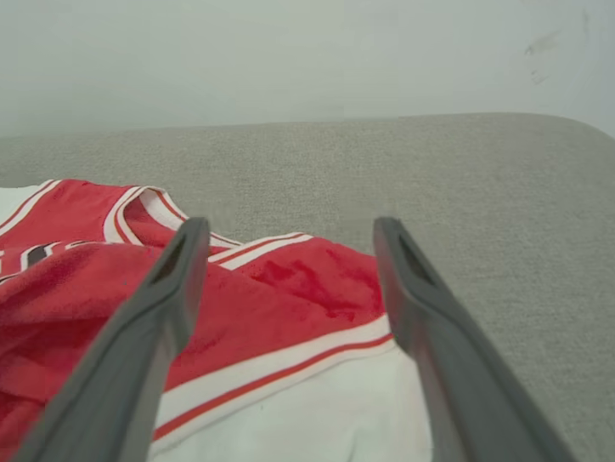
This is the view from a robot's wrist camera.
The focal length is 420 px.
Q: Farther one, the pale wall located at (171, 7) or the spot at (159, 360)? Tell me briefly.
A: The pale wall located at (171, 7) is further.
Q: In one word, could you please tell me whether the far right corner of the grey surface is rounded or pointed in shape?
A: Rounded
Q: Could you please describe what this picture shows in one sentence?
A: A red and white garment with striped trim lies on a grey textured surface in front of a pale wall, with two dark gripper fingers reaching in from the bottom of the view.
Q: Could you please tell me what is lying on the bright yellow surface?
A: The surface is grey, not yellow; a garment lies on it.
